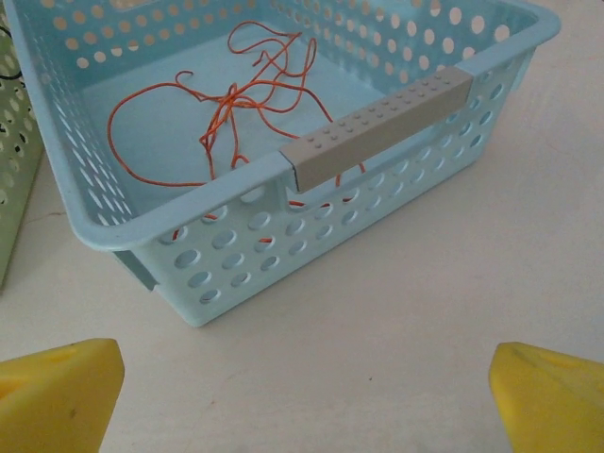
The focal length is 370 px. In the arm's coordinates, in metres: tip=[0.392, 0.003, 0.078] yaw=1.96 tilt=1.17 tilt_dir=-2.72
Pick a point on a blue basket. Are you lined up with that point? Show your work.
Blue basket: at (283, 198)
Spot straight below the gripper: (318, 420)
Error right in the image: about -0.007 m
Error up in the image: about 0.058 m
Image right, in the arm's axes = (cos(yaw), sin(yaw)) = (cos(1.96), sin(1.96)) = (-0.379, 0.925)
Image up, in the arm's axes = (-sin(yaw), cos(yaw)) = (-0.925, -0.379)
Move = error right * image right + error up * image up = -0.007 * (-0.379, 0.925) + 0.058 * (-0.925, -0.379) = (-0.051, -0.028) m
Target = tip + move = (0.392, 0.003) + (-0.051, -0.028) = (0.341, -0.025) m
Length of the move = sqrt((-0.051)^2 + (-0.028)^2) = 0.058 m
Lined up (within 0.02 m)? 0.058 >= 0.02, so no
